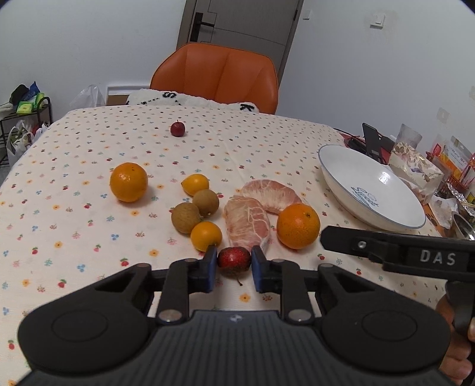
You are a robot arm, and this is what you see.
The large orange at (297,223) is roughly 4.1 cm across.
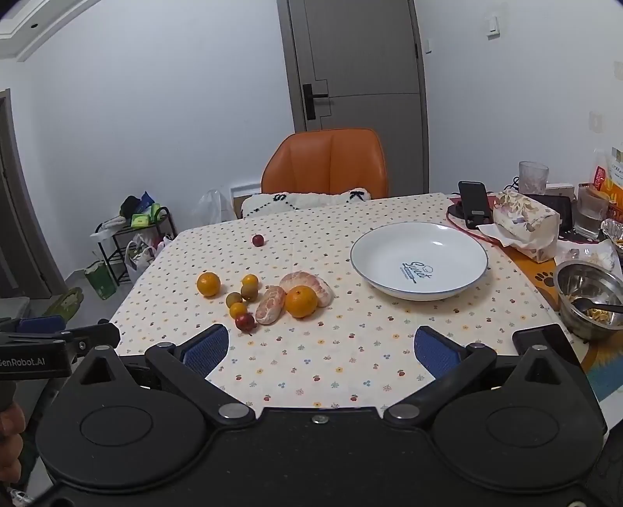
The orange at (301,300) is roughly 4.0 cm across.
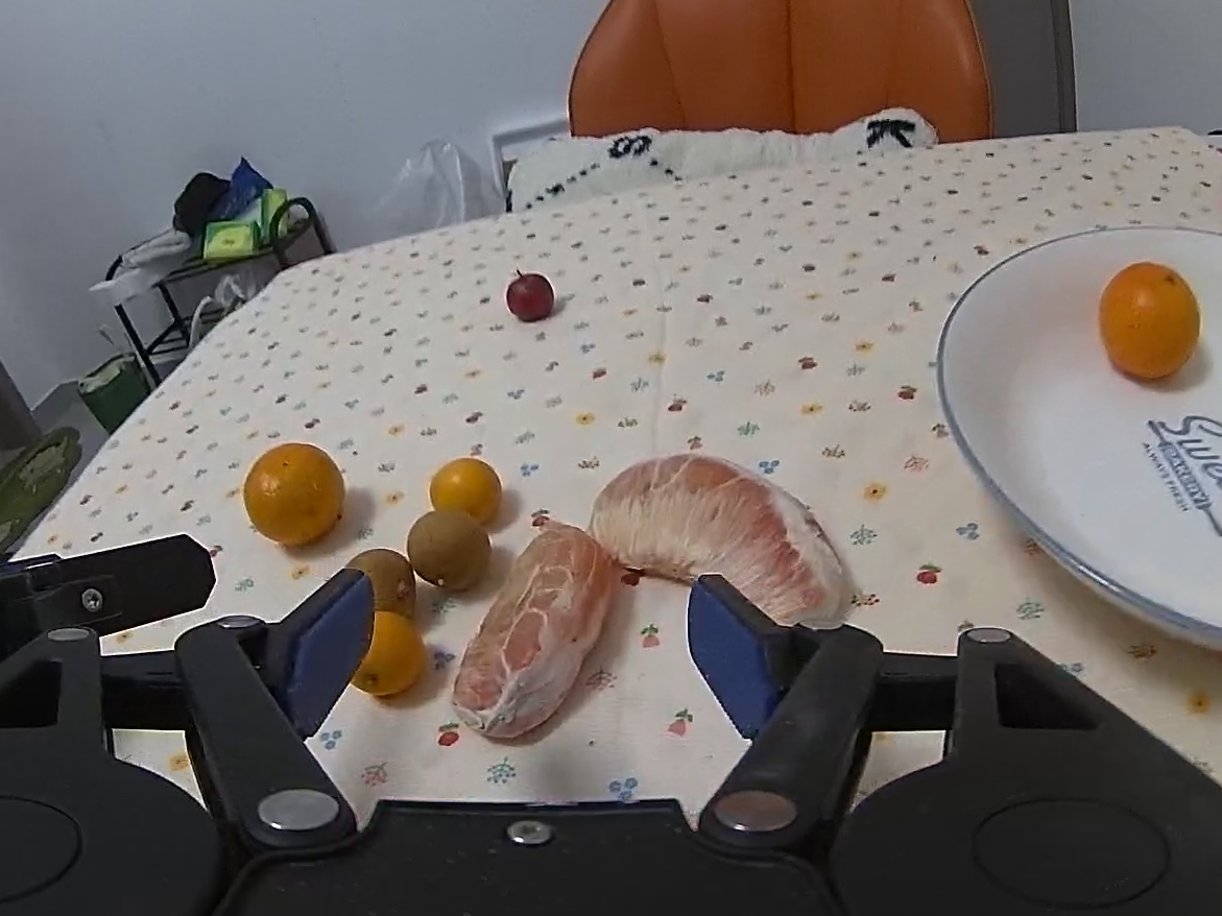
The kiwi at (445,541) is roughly 2.7 cm across.
